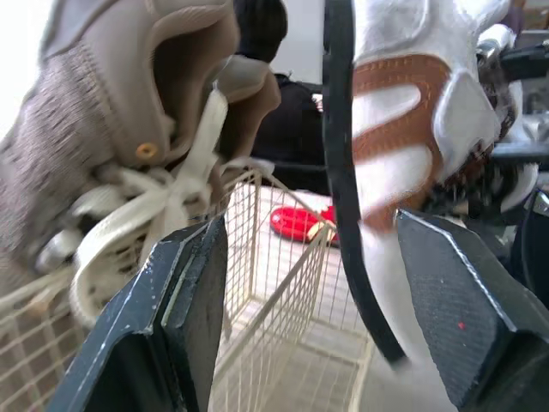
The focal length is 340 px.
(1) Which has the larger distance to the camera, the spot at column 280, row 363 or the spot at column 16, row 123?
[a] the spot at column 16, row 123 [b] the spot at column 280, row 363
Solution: [b] the spot at column 280, row 363
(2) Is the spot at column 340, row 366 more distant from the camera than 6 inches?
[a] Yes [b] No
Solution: [a] Yes
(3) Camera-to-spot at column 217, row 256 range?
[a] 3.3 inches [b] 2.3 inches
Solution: [a] 3.3 inches
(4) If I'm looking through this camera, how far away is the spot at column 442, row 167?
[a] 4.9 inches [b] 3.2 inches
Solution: [a] 4.9 inches
